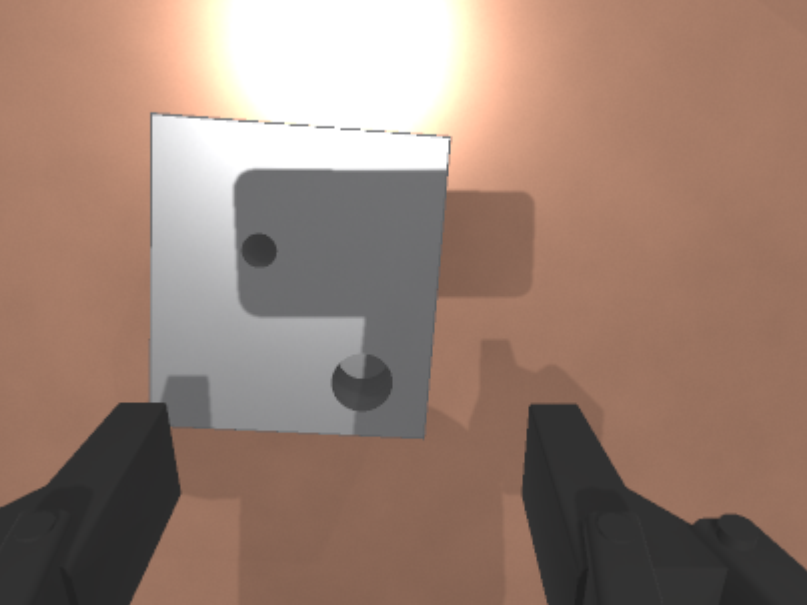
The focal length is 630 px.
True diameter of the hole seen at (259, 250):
0.7 cm
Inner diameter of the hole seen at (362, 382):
1.3 cm
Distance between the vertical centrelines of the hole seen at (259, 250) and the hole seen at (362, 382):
3.5 cm
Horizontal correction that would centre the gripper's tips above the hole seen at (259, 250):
3.7 cm
